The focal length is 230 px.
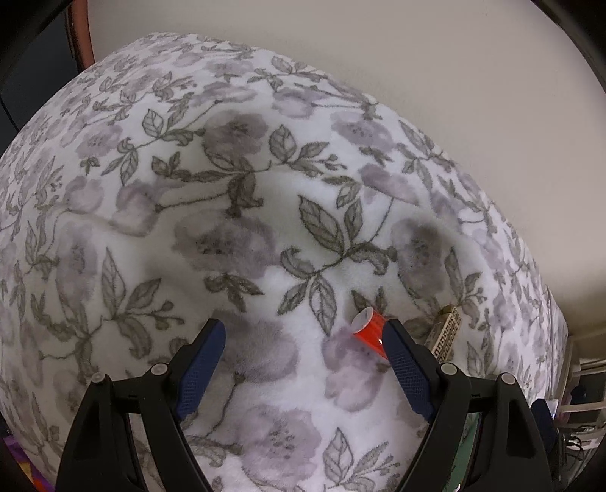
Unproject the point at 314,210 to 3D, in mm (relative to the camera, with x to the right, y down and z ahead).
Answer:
(10, -40, 183)

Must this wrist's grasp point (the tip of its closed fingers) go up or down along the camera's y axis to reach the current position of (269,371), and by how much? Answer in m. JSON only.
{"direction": "down", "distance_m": 0.039}

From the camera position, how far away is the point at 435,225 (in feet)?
0.669

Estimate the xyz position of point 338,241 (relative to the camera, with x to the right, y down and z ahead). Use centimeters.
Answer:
(2.8, -1.5, 18.0)

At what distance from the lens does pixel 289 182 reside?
0.184 metres

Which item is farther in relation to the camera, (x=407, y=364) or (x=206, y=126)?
(x=206, y=126)

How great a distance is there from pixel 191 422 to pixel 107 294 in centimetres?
11.1

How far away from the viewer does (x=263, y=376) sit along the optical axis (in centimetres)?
14.0

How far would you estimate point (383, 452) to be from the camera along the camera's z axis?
5.34 inches

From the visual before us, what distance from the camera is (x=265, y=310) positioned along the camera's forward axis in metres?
0.153

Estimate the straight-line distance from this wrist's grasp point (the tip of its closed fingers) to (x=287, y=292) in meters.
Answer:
0.033

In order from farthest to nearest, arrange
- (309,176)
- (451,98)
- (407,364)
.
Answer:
1. (451,98)
2. (309,176)
3. (407,364)

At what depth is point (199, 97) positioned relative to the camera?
20.0 centimetres

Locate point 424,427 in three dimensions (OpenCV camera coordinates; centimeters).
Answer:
(10.9, 15.0, 14.8)

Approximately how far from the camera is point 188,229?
0.518 ft

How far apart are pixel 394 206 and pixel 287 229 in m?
0.098

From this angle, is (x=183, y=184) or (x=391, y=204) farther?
(x=391, y=204)

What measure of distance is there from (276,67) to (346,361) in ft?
1.183

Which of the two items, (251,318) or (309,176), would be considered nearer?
(251,318)

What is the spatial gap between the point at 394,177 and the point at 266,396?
0.227 meters

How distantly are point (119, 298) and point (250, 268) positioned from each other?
0.105 meters

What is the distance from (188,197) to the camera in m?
0.164

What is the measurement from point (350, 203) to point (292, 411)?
16.8 cm

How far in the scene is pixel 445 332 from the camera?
152mm

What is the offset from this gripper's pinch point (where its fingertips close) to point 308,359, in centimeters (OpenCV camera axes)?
(0.5, 3.3, 1.9)

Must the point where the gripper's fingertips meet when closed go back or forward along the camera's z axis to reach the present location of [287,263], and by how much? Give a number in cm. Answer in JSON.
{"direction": "forward", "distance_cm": 3.6}

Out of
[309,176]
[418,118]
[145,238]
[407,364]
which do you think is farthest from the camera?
[418,118]
